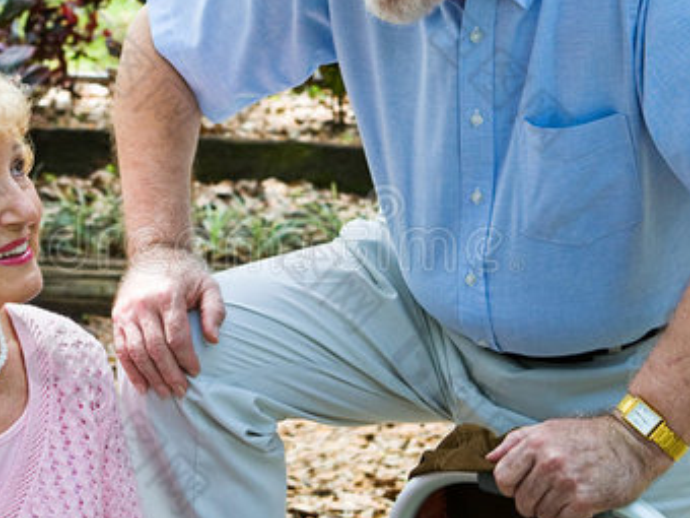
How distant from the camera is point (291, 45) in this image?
98.9 inches

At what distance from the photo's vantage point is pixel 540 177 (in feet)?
7.05

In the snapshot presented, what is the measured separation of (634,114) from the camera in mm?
2095

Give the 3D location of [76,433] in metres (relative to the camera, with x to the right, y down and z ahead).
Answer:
(-0.36, 0.24, 2.02)

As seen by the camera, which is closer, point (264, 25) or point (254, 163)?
point (264, 25)

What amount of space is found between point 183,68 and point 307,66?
0.72 feet

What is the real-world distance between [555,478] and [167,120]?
0.98m

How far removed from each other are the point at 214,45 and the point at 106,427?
0.72 m

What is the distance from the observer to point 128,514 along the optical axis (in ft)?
6.76

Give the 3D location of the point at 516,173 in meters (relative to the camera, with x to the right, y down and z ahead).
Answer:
(0.25, -0.12, 2.18)

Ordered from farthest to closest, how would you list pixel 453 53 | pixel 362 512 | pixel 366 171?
pixel 366 171
pixel 362 512
pixel 453 53

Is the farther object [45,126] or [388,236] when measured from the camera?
[45,126]

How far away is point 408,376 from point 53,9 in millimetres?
3170

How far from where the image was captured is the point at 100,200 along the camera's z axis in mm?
4853

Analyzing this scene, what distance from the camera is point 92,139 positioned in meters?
5.25

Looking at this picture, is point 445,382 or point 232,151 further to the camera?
point 232,151

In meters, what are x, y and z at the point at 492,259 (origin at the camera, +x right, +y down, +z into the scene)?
(0.22, 0.00, 2.22)

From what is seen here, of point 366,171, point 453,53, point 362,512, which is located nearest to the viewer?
point 453,53

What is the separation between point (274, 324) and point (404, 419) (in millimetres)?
327

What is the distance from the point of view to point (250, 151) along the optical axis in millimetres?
5297

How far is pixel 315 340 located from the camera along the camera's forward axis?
7.62 ft

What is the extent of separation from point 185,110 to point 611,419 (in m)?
0.95

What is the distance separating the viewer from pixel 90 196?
16.3ft
